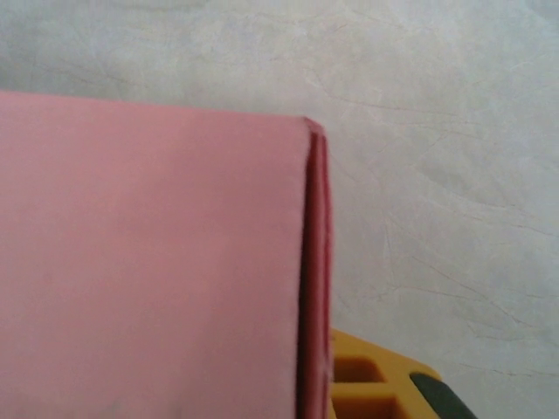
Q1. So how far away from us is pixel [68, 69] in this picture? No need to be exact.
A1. 7 inches

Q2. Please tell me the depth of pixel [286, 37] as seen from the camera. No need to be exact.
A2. 8 inches

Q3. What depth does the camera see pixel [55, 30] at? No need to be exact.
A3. 7 inches

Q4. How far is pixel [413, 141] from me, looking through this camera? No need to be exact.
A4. 7 inches

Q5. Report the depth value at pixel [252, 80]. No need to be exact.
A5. 7 inches

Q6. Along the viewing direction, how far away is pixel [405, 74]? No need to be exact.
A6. 8 inches

